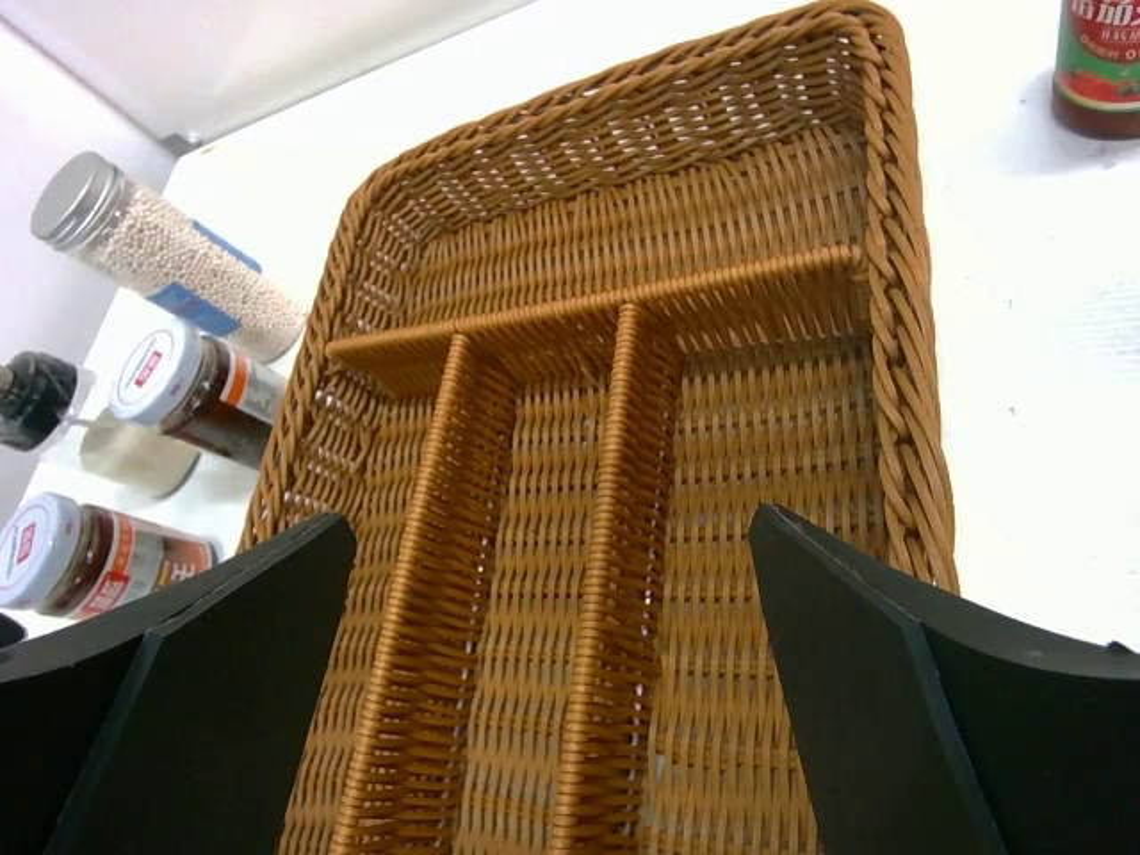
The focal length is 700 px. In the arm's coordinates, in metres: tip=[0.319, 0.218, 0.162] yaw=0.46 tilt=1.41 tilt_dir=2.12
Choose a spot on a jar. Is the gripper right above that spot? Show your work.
Jar: at (97, 214)
Spot straight below the gripper: (744, 645)
Gap right in the picture ≈ -0.286 m
Gap up in the picture ≈ 0.236 m
Picture right, in the arm's axes = (cos(yaw), sin(yaw)) = (cos(0.46), sin(0.46)) = (0.896, 0.444)
Picture up, in the arm's axes = (-sin(yaw), cos(yaw)) = (-0.444, 0.896)
Move = gap right · picture right + gap up · picture up = -0.286 · (0.896, 0.444) + 0.236 · (-0.444, 0.896) = (-0.361, 0.084) m
Target = tip + move = (0.319, 0.218) + (-0.361, 0.084) = (-0.042, 0.302) m
Length of the move = √((-0.361)² + 0.084²) = 0.371 m
Lined up (within 0.02 m)? 0.371 ≥ 0.02, so no
